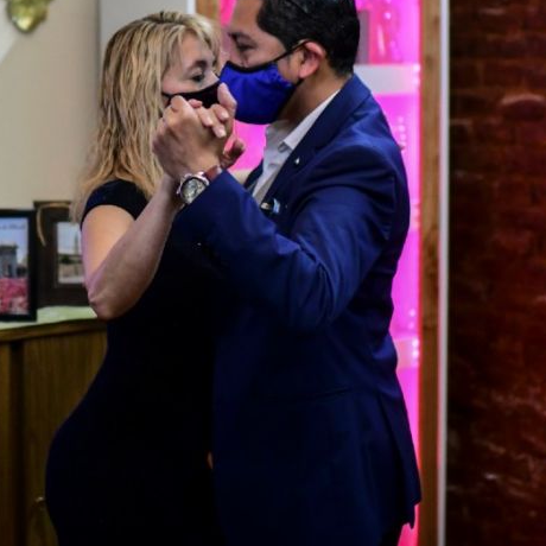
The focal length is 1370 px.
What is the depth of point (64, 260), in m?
3.486
